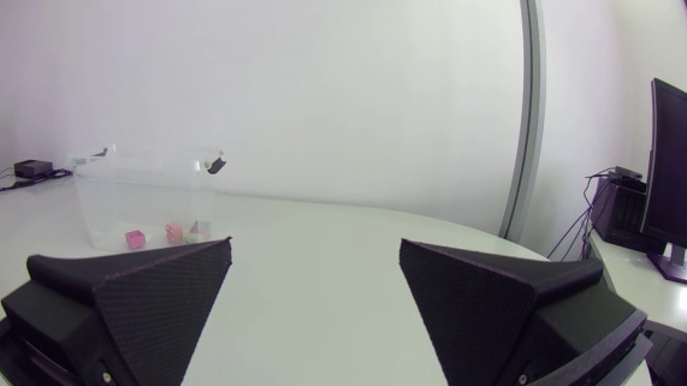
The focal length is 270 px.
Of the spot at pixel 290,149 and the spot at pixel 296,253, the camera is closer to the spot at pixel 296,253.
Of the pair the spot at pixel 384,174 and the spot at pixel 231,295, the one farther out is the spot at pixel 384,174.
In the real scene, the spot at pixel 209,47 and the spot at pixel 231,295 are separated by 0.692 meters, point to point.
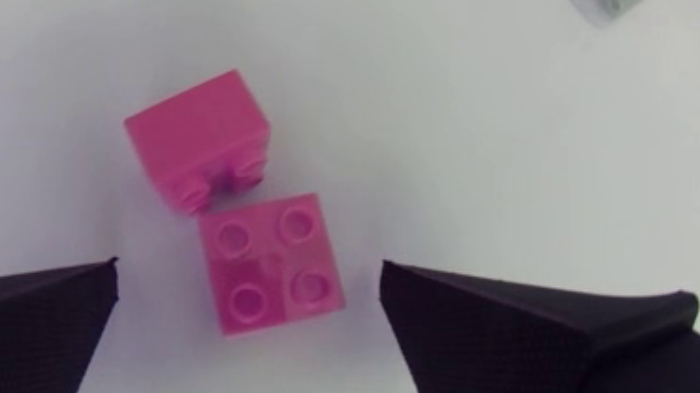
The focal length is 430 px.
Of the spot at pixel 239,279 and the spot at pixel 283,4, the camera is closer to the spot at pixel 239,279.
Of the pair the spot at pixel 426,311 and the spot at pixel 281,15, the one farther out is the spot at pixel 281,15.
In the real scene, the spot at pixel 127,70 and the spot at pixel 407,281 are separated by 0.110 meters, point to point.
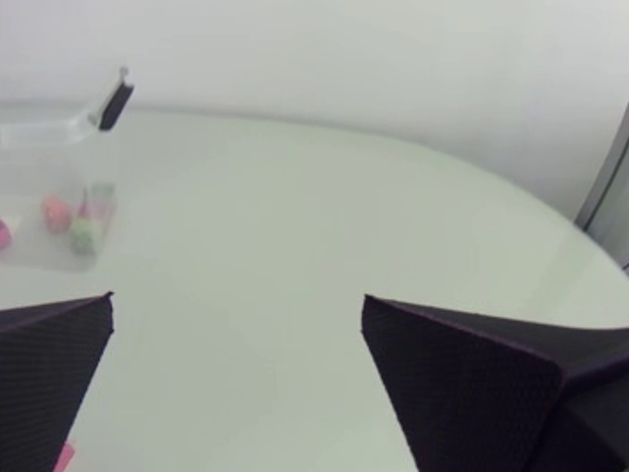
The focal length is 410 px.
Of the spot at pixel 193,184 and the spot at pixel 107,186, the camera is closer to the spot at pixel 107,186.
Of the pair the spot at pixel 439,13 and the spot at pixel 152,462, the one farther out is the spot at pixel 439,13.
In the real scene, the spot at pixel 496,221 and the spot at pixel 107,186 are separated by 0.530 meters, point to point.
